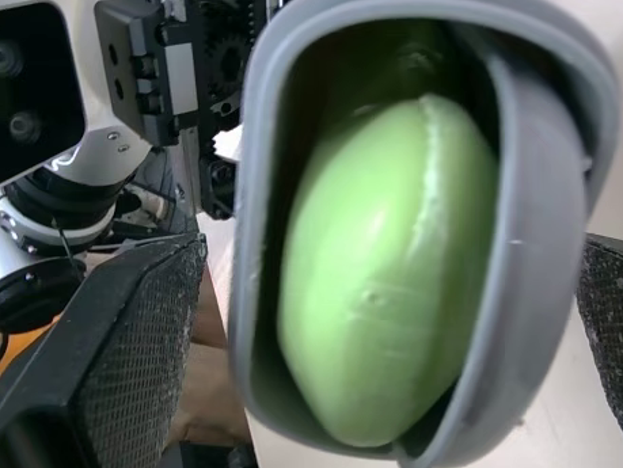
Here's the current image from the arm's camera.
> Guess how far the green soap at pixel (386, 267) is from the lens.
about 5.7 cm
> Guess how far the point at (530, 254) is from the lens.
about 5.7 cm
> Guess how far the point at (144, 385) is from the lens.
about 7.2 cm
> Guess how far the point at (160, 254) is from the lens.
about 8.0 cm
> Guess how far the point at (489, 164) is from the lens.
about 5.9 cm
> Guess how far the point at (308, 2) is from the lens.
about 6.3 cm
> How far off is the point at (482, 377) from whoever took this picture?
about 6.0 cm
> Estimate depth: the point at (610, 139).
about 7.1 cm
